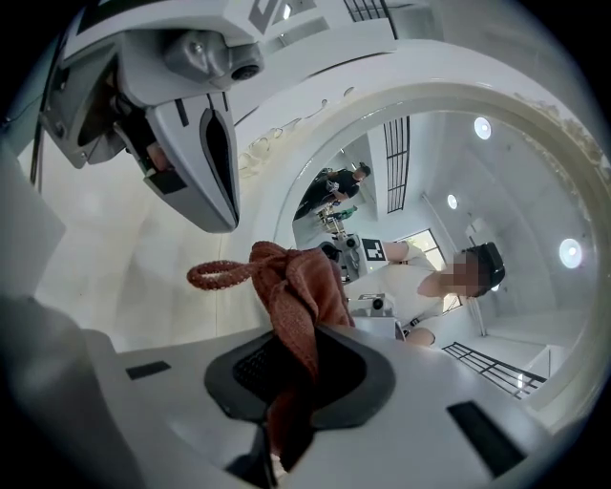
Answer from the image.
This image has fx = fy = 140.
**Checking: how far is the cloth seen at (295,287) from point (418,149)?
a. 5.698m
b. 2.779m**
a

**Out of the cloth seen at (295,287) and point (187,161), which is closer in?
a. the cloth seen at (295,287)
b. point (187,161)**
b

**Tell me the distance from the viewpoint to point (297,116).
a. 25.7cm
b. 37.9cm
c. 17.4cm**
a

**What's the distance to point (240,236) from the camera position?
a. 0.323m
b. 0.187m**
b

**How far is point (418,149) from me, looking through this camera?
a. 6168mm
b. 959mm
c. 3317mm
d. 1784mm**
c

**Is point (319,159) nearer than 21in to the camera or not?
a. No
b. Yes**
b

